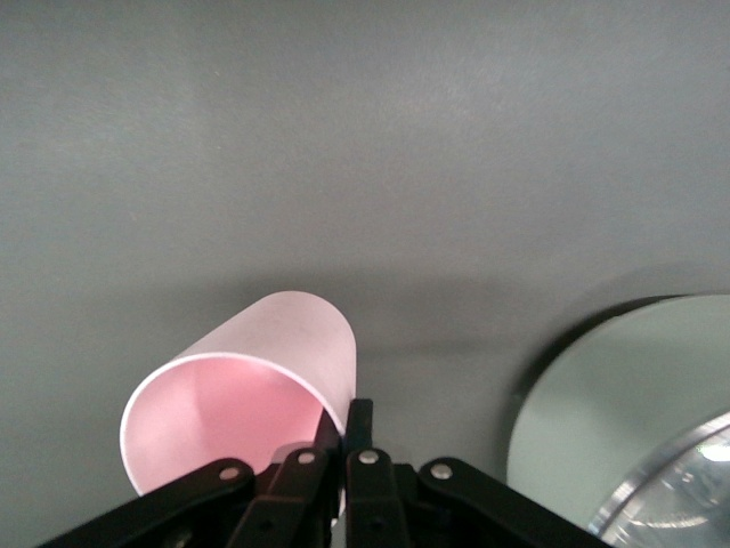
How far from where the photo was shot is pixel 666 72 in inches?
10.56

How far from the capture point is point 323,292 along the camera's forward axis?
31.6cm

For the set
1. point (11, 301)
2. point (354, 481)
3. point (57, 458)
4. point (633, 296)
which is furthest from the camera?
point (57, 458)

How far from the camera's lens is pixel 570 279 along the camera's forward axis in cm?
30.2

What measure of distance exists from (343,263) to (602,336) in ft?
0.571

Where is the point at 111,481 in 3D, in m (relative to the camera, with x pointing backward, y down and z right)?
(-0.366, 0.172, -0.215)

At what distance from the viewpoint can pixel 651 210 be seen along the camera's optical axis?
288mm

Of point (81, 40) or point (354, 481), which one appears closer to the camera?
point (354, 481)

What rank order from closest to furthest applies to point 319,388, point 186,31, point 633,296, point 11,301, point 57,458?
point 319,388 < point 186,31 < point 633,296 < point 11,301 < point 57,458

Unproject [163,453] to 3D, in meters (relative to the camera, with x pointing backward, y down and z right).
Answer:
(-0.160, 0.065, -0.075)

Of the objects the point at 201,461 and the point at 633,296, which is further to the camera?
the point at 633,296

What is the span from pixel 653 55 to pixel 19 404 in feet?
1.713

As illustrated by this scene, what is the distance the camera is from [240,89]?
28.7cm

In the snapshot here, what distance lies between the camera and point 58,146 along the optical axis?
11.93 inches

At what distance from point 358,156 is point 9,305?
11.39 inches

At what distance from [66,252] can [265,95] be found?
187 mm

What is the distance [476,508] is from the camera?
97mm

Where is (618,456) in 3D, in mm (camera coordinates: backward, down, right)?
(-206, 85, 118)

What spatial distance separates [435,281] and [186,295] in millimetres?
181

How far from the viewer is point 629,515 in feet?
0.652

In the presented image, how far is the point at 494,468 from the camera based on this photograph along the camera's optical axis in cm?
34.1

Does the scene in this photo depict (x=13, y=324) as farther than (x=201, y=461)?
Yes

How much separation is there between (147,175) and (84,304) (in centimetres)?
11.2
